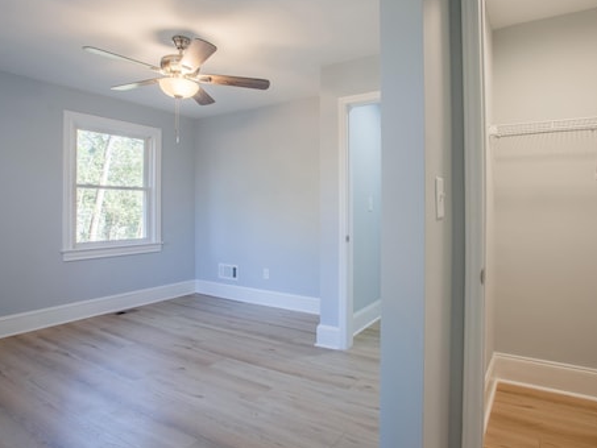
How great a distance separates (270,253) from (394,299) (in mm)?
3313

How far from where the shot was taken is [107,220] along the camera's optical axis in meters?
4.13

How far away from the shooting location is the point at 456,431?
141 centimetres

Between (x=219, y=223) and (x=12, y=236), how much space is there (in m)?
2.17

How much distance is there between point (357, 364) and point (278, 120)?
2814 mm

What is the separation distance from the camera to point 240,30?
2.46 metres

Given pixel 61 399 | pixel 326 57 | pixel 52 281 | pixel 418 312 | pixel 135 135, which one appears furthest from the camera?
pixel 135 135

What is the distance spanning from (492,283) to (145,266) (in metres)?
3.84

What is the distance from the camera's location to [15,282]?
3.38 metres

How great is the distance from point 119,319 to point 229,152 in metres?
2.35

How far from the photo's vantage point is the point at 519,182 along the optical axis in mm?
2392

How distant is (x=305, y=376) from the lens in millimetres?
2566

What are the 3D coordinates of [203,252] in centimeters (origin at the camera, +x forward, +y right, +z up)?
(498, -133, -39)

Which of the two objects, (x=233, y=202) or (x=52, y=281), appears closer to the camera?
(x=52, y=281)

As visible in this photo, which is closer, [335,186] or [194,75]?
[194,75]

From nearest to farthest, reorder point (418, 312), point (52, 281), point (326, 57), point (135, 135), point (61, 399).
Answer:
point (418, 312) → point (61, 399) → point (326, 57) → point (52, 281) → point (135, 135)

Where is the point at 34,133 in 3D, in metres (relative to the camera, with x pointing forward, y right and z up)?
(3.43, -2.58, 0.89)

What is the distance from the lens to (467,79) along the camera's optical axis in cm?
131

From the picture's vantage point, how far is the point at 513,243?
2432 millimetres

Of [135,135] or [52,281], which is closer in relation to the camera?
[52,281]

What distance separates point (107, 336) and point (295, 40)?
121 inches

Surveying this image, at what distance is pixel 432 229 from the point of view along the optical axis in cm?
111

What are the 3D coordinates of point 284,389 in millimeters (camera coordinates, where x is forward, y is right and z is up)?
(2373, -97, -1083)
